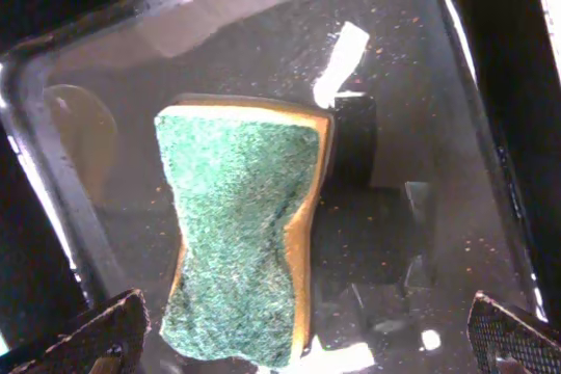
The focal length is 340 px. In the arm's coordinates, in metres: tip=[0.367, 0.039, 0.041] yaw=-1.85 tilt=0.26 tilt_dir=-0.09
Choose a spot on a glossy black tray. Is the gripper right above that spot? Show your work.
Glossy black tray: pixel (19, 156)
Going straight down, the gripper lands at: (310, 264)
Error right in the picture ≈ -0.119 m
Error up in the picture ≈ 0.039 m
Picture right, in the arm's axes = (cos(yaw), sin(yaw)) = (cos(-1.85), sin(-1.85)) = (-0.276, -0.961)
Picture up, in the arm's axes = (-sin(yaw), cos(yaw)) = (0.961, -0.276)
Move = error right × picture right + error up × picture up = -0.119 × (-0.276, -0.961) + 0.039 × (0.961, -0.276) = (0.070, 0.104) m
Goal = tip + move = (0.367, 0.039) + (0.070, 0.104) = (0.437, 0.143) m
Length of the move = √(0.070² + 0.104²) = 0.125 m
Lined up (within 0.02 m)? 0.125 ≥ 0.02, so no
